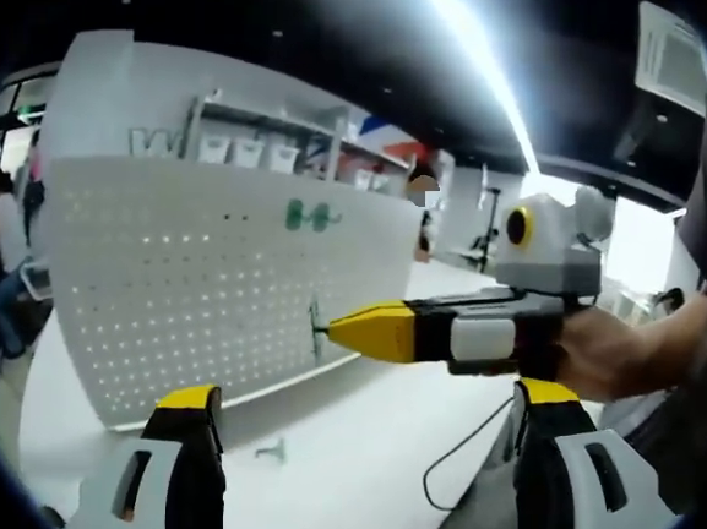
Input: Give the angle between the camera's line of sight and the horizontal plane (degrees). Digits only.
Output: 14
